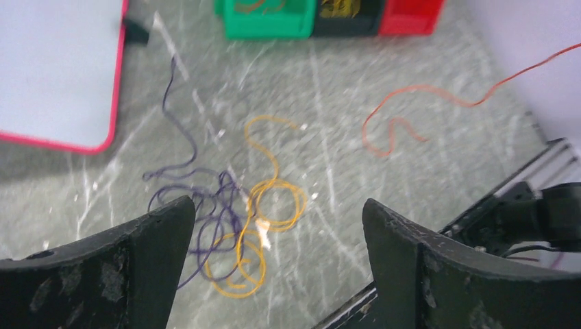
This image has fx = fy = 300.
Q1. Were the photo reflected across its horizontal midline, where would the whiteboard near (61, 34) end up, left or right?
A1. left

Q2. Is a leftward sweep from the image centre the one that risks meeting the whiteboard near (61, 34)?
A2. yes

